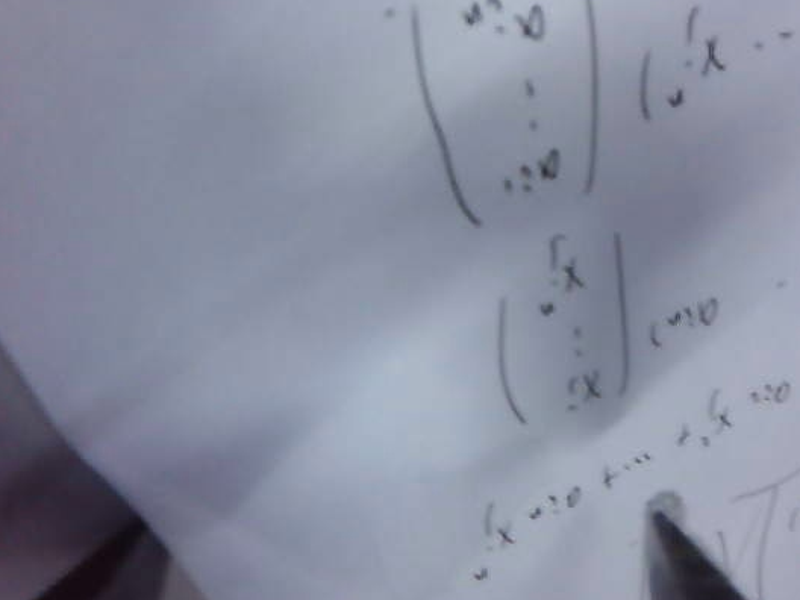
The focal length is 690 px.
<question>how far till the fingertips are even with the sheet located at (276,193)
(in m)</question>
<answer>0.010</answer>
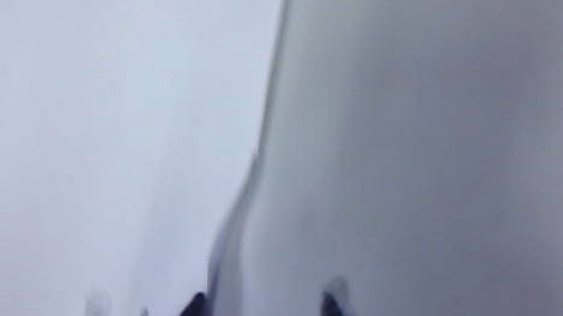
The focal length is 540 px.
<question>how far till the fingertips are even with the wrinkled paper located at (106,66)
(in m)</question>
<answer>0.144</answer>
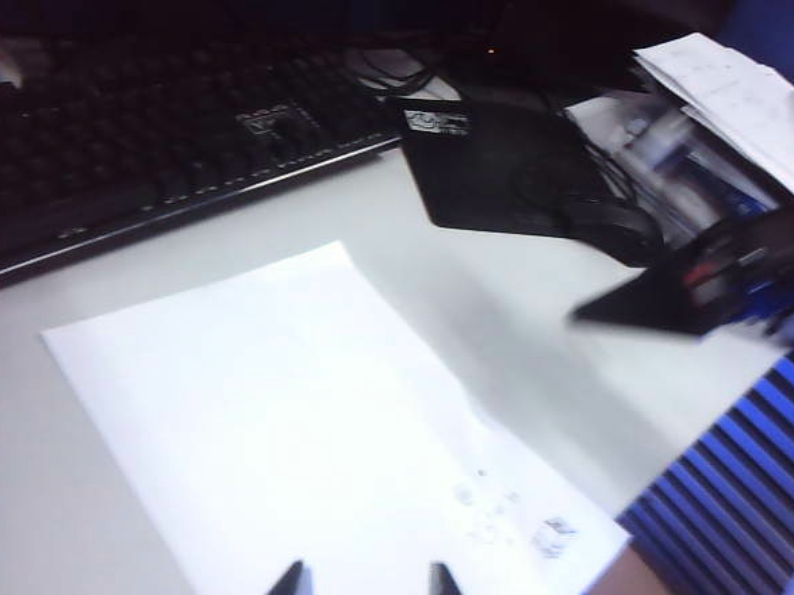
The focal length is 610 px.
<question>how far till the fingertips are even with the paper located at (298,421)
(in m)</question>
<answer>0.228</answer>
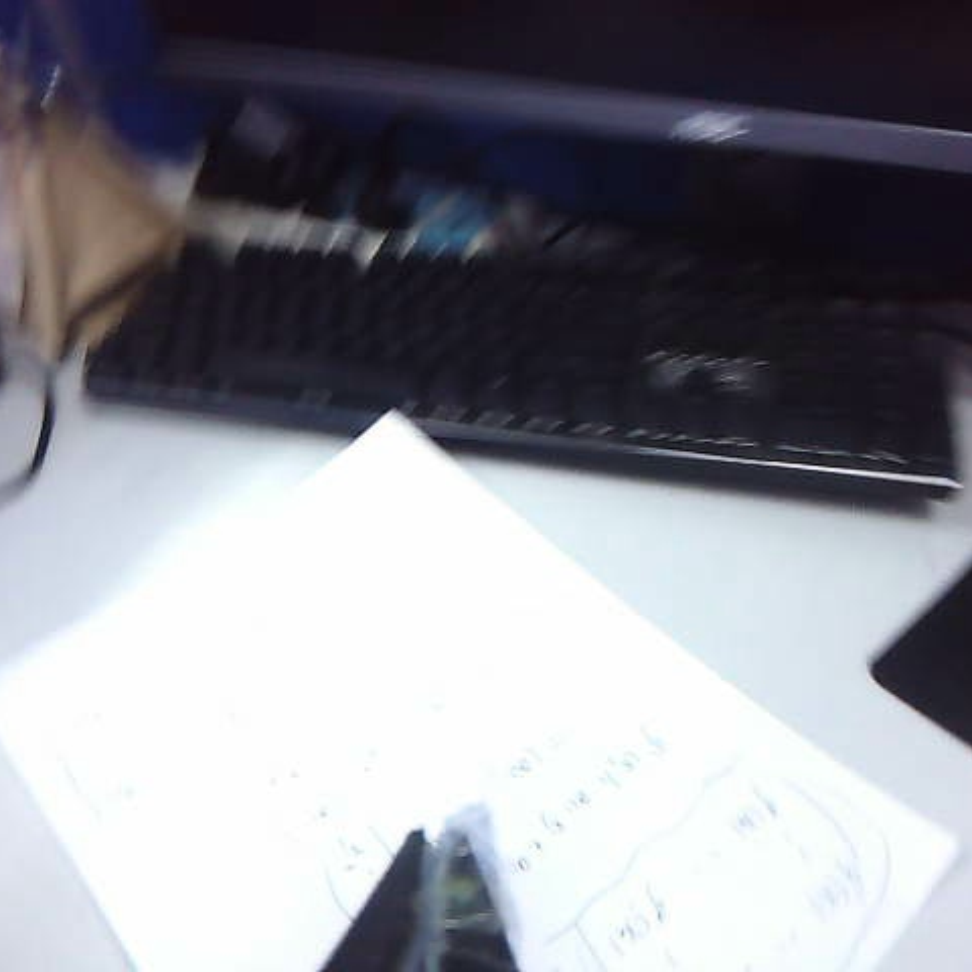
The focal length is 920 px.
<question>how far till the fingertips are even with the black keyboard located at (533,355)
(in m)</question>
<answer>0.347</answer>
